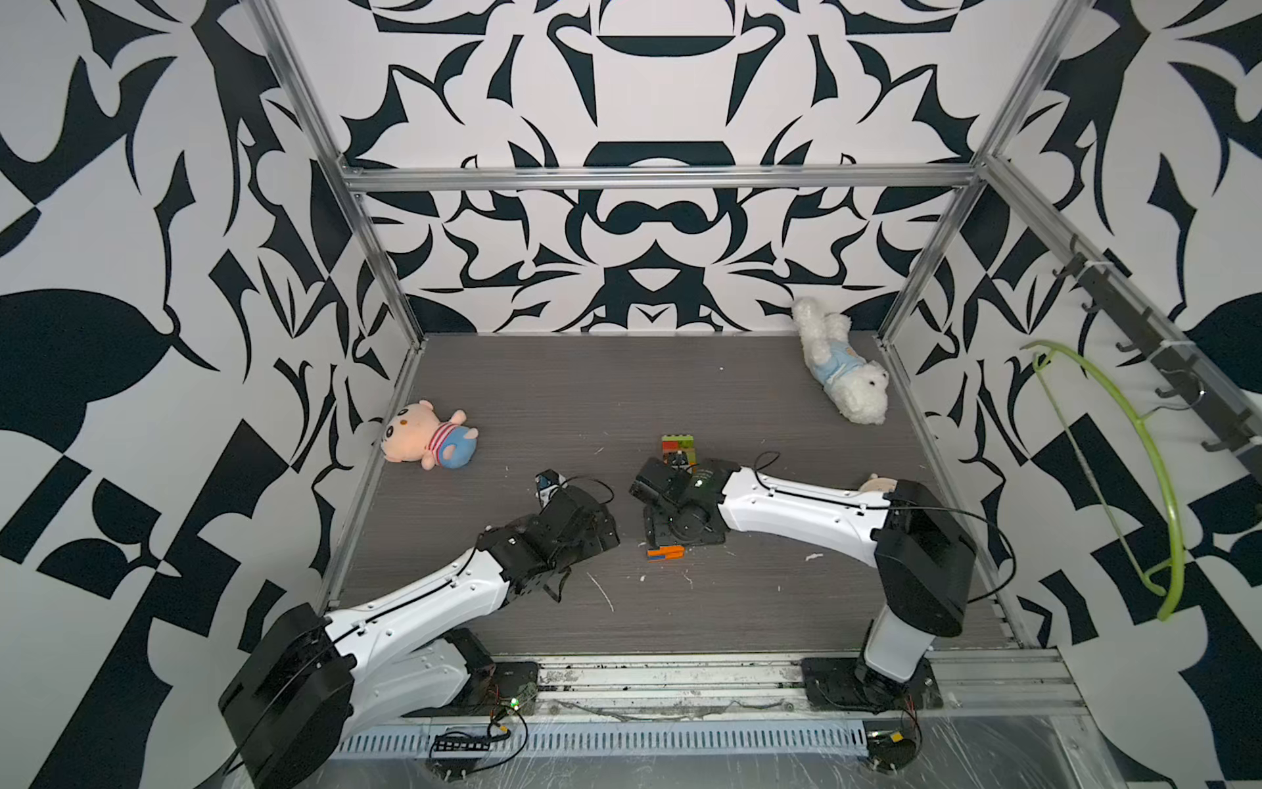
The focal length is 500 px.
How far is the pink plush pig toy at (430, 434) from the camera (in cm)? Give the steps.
Edge pixels: (381, 424), (478, 445)
True size ~ 18.7 cm
Apparent size = sqrt((478 - 381)**2 + (445 - 424)**2) = 99 px
Depth = focal length * true size / apparent size = 500 * 18.7 / 99 = 94.4 cm
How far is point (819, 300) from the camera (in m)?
1.181
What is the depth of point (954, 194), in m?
0.986
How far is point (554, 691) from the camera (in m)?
0.759
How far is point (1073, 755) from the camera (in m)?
0.702
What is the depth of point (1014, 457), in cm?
87.5
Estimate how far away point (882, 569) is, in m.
0.456
